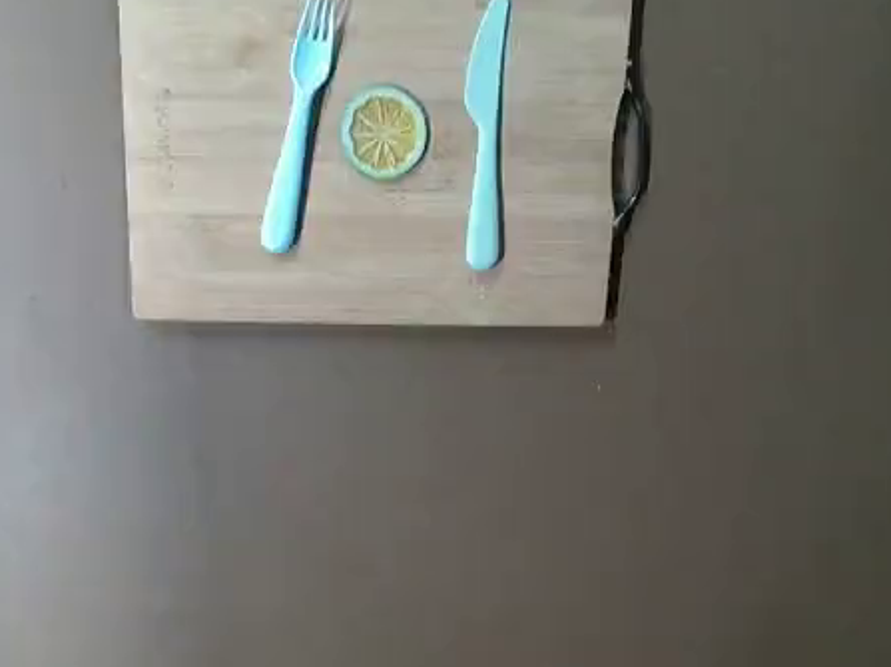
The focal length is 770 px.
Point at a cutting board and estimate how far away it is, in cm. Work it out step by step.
Pixel: (208, 8)
Opposite edges: (124, 130), (610, 141)
Size in the image = √((610 − 124)² + (141 − 130)²) = 486 px
True size ≈ 33.0 cm
Distance = focal length × true size ÷ size in the image = 770 × 33.0 ÷ 486 = 52.3 cm
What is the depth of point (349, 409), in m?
0.573
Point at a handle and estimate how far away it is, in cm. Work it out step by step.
Pixel: (278, 231)
Opposite edges: (275, 252), (299, 93)
Size in the image = √((299 − 275)² + (252 − 93)²) = 161 px
True size ≈ 10.6 cm
Distance = focal length × true size ÷ size in the image = 770 × 10.6 ÷ 161 = 50.7 cm
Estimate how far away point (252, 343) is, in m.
0.560
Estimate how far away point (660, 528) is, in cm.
59.8
